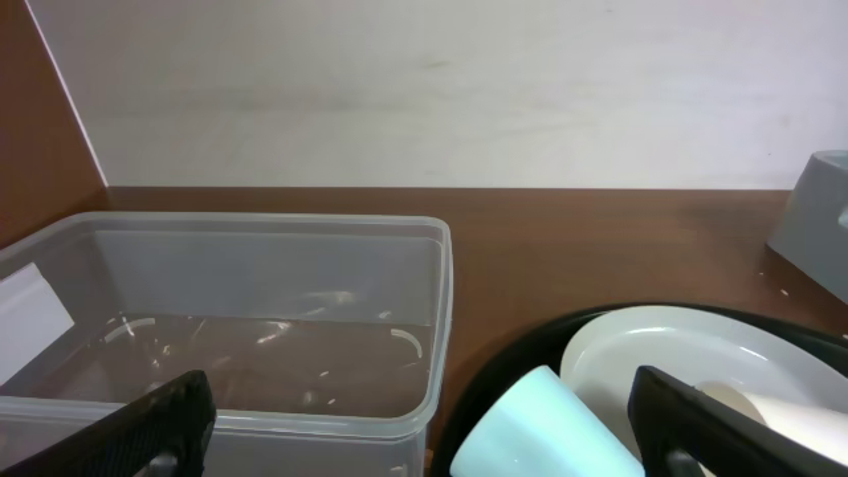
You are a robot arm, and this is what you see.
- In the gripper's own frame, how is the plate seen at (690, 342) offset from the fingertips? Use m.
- Right 0.207 m, down 0.145 m, forward 0.192 m.
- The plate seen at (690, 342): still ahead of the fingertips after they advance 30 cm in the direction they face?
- No.
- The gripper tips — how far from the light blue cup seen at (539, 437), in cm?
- 12.6 cm.
